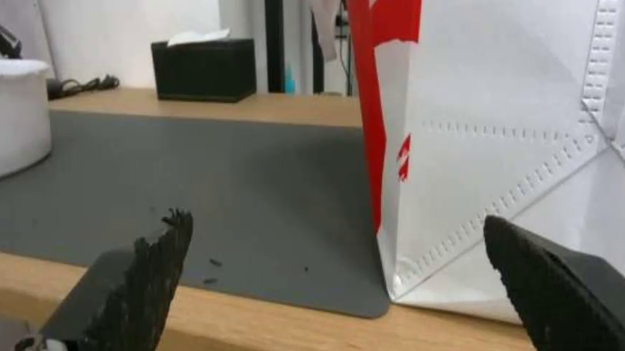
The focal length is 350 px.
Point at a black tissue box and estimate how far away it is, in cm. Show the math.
Location: (202, 71)
Opposite edges: (154, 73), (255, 69)
Apparent size = √((255 − 154)² + (73 − 69)²) = 101 px
Real size ≈ 22.8 cm
Depth = focal length × real size ÷ apparent size = 350 × 22.8 ÷ 101 = 79.0 cm
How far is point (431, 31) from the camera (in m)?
0.218
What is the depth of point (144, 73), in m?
0.953
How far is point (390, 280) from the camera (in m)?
0.275
